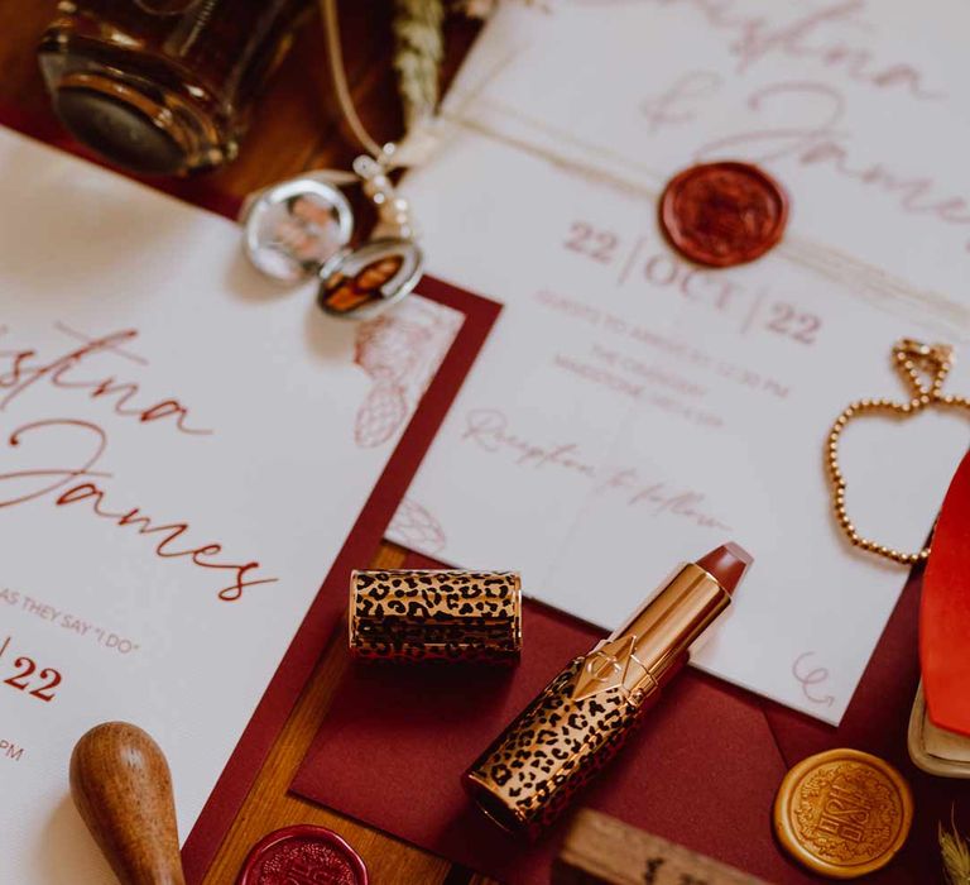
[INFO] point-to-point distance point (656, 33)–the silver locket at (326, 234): 0.09 m
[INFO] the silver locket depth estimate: 0.37 m
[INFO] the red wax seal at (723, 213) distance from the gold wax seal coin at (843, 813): 0.13 m
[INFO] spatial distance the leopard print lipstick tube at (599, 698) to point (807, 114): 0.15 m
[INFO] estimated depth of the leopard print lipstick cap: 0.33 m
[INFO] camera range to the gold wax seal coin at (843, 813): 0.34 m
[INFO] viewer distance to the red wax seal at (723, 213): 0.37 m
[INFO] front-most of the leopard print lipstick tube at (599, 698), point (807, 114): the leopard print lipstick tube at (599, 698)
